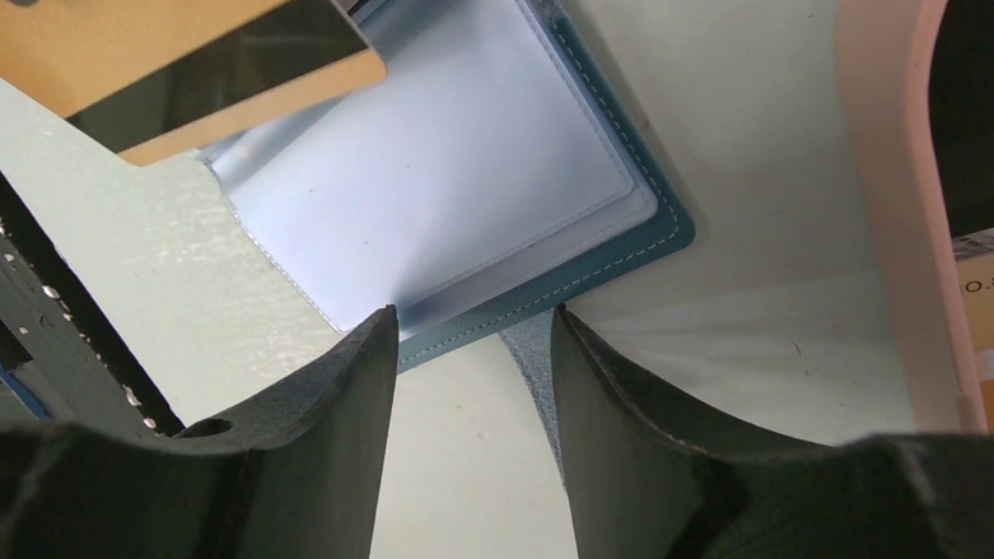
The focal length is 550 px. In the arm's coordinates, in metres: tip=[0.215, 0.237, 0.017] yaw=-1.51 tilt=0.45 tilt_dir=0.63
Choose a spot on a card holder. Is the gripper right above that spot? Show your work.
Card holder: at (430, 194)
Going straight down, the gripper lands at: (472, 319)
Offset right in the picture ~ -0.009 m
Offset up in the picture ~ 0.036 m
Picture right, in the arm's axes = (cos(yaw), sin(yaw)) = (cos(-1.51), sin(-1.51)) = (0.061, -0.998)
Picture up, in the arm's axes = (-sin(yaw), cos(yaw)) = (0.998, 0.061)
Move = offset right * picture right + offset up * picture up = -0.009 * (0.061, -0.998) + 0.036 * (0.998, 0.061) = (0.035, 0.011) m
New position = tip + move = (0.215, 0.237) + (0.035, 0.011) = (0.250, 0.248) m
Length of the move = sqrt(0.035**2 + 0.011**2) = 0.037 m
Lined up (within 0.02 m)? 0.037 >= 0.02, so no
